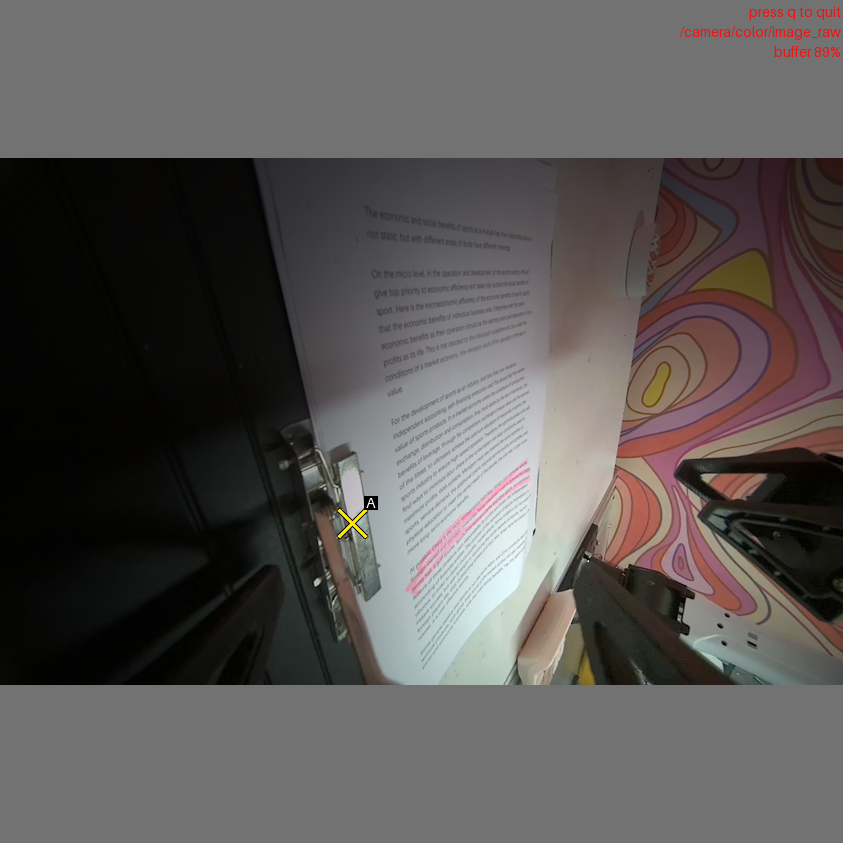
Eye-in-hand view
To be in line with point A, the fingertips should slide 2.9 centimeters to the left.
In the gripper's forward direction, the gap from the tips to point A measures 3.2 centimeters.
